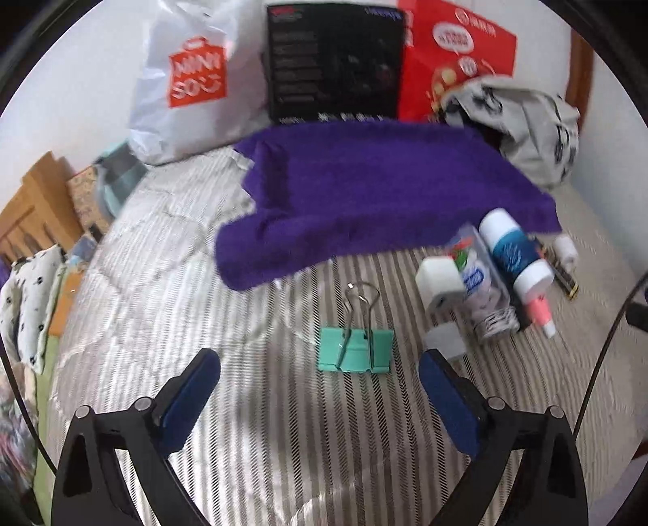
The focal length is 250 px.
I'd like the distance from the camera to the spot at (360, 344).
132 millimeters from the camera.
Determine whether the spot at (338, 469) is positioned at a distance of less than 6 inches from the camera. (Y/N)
Y.
